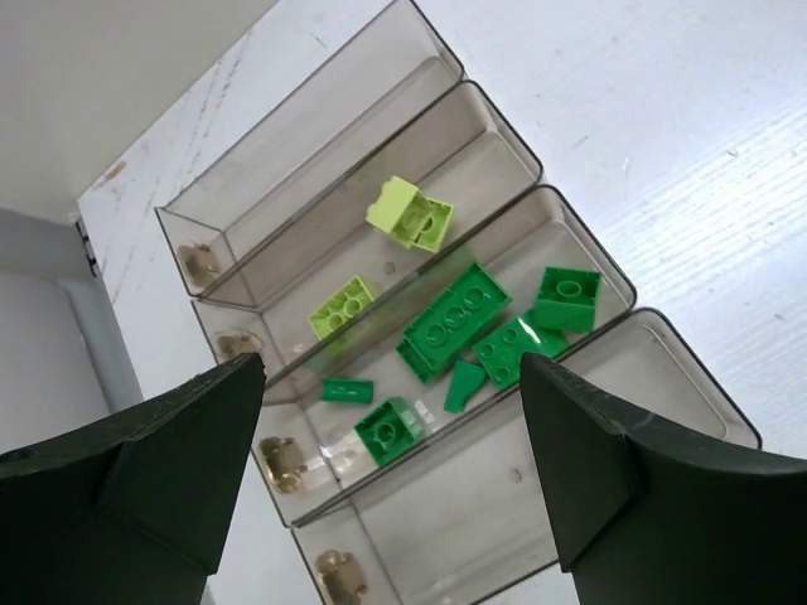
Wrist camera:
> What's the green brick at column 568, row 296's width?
0.030 m.
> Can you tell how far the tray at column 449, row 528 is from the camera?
0.306 m.
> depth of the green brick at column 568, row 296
0.267 m.
